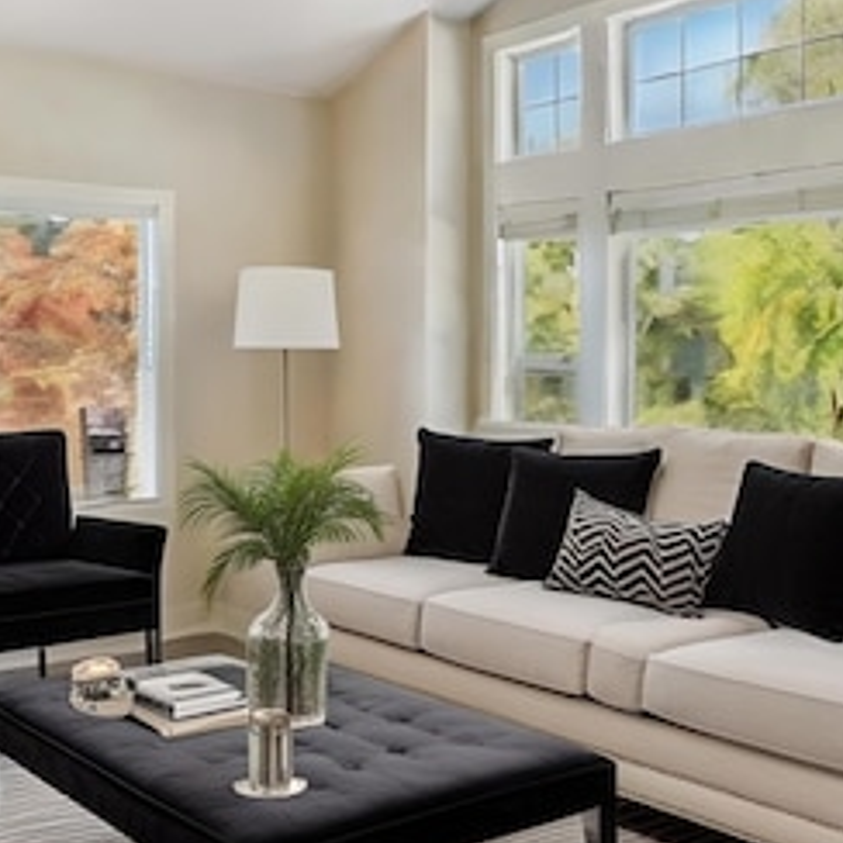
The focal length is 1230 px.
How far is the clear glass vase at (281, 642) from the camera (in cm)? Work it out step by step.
Opposite edges: (300, 574), (296, 727)
Real size ≈ 31.8 cm
Apparent size = √((300 - 296)² + (727 - 574)²) = 153 px
Distance = focal length · real size / apparent size = 1230 · 31.8 / 153 = 255.6 cm
